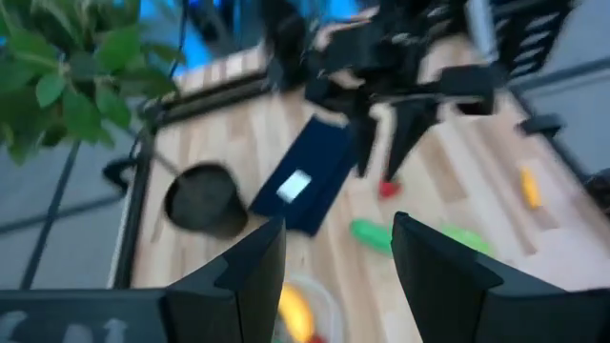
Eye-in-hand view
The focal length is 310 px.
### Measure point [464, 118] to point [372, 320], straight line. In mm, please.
379 mm

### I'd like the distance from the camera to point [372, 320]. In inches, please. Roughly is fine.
16 in

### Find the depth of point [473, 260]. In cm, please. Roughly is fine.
7 cm

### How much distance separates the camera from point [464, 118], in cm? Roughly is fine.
55 cm

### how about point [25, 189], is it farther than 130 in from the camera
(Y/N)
N

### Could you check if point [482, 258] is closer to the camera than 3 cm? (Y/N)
N

